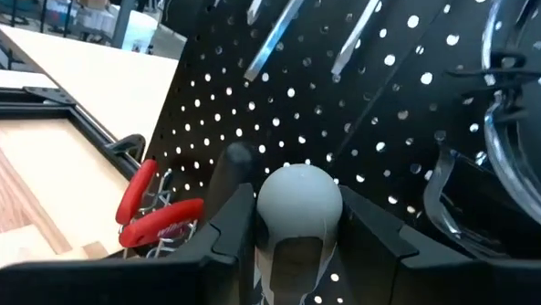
1. Can you estimate how far the spot at (467, 99) is from the grey-capped dark handle located at (297, 204), in cm? Tell me briefly.
14.8 centimetres
2. Find out if the spot at (83, 5) is farther than 200 centimetres from the camera
yes
3. What's the difference between how far the spot at (467, 99) is and how far the grey-capped dark handle located at (297, 204) is from the camera, in cm? Tell me briefly.
It's 8.8 centimetres farther away.
4. how far is it the spot at (119, 46) to the spot at (20, 80)
I need it in cm. Tell me briefly.
My estimate is 257.9 centimetres.
5. Which is nearest the camera out of the spot at (181, 285) and the spot at (174, 136)? Tell me briefly.
It's the spot at (181, 285).
